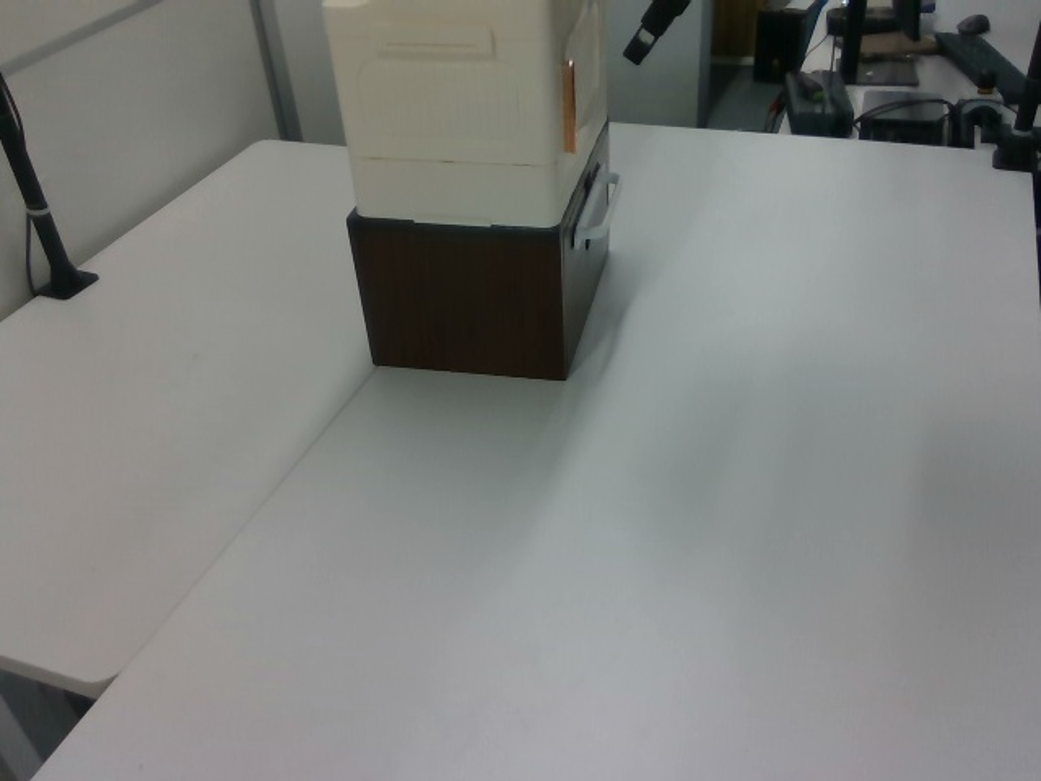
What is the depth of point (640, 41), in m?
1.036
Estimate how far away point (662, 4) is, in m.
0.985
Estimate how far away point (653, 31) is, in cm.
102.3
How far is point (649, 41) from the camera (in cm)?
103.3
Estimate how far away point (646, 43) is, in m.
1.035
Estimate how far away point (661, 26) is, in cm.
100.7
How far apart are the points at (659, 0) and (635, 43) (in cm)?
6.2
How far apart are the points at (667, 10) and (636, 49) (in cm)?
6.4
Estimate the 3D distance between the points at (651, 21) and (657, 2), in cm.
2.4
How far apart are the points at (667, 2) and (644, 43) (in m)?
0.058
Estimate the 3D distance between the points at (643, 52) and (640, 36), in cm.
2.0
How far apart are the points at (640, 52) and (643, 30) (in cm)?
2.3
